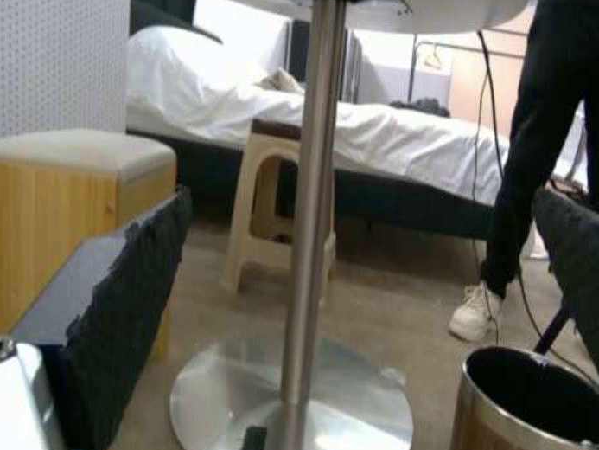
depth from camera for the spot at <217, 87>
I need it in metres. 2.02 m.
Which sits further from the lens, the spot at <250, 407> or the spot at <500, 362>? The spot at <250, 407>.
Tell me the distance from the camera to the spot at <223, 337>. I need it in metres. 1.25 m.
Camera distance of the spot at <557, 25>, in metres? 1.22 m.
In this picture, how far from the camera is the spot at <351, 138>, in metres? 1.85 m.
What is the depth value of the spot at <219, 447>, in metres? 0.85 m.
